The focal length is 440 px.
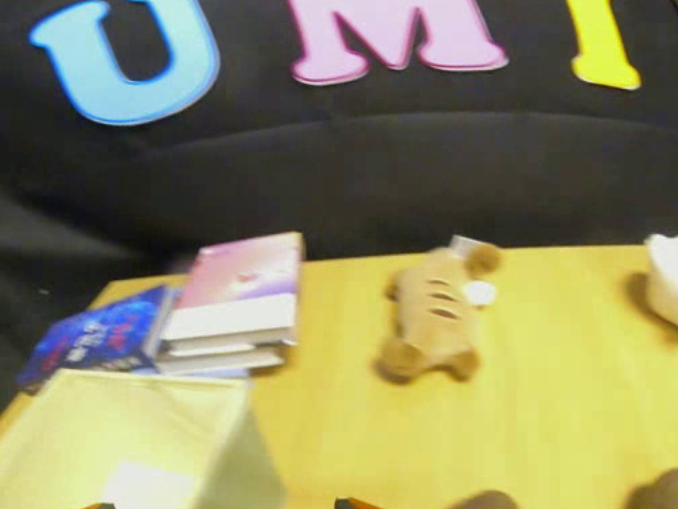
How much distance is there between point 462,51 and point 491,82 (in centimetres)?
7.8

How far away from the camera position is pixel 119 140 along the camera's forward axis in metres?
0.73

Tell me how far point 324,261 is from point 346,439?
17.43 inches

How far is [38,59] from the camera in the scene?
623 mm

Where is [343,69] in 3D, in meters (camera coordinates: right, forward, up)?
(0.027, 0.684, 0.356)

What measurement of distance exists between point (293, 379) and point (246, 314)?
0.12 meters

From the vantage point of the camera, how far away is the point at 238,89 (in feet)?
2.28

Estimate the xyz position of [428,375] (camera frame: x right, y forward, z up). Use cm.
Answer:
(11.1, 50.0, -15.7)

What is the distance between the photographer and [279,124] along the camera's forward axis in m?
0.73

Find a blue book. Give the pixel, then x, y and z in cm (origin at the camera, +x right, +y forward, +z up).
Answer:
(102, 337), at (-36.0, 59.6, -13.9)

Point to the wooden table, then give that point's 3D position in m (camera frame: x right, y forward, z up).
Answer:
(564, 408), at (0.259, 0.414, -0.172)

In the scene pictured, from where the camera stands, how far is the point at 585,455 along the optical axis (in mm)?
352

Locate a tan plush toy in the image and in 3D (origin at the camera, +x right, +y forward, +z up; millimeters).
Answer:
[436, 315], at (116, 505, -77)

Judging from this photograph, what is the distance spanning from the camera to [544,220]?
81.4cm

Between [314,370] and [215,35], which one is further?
[215,35]

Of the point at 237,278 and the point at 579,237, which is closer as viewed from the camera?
the point at 237,278

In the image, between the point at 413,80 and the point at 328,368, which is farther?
the point at 413,80

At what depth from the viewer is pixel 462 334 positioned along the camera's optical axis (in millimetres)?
491

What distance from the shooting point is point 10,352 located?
897 millimetres

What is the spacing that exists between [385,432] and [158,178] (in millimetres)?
647
